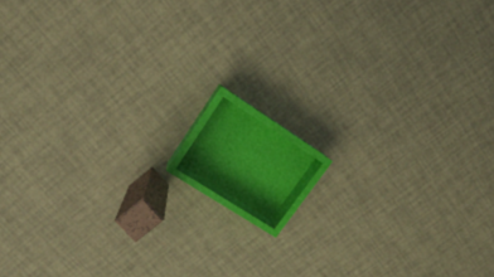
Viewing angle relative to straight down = 14°
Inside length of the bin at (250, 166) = 6.2 centimetres
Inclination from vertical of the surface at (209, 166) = 90°
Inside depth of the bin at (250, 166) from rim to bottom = 1.3 centimetres
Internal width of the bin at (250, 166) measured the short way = 4.4 centimetres
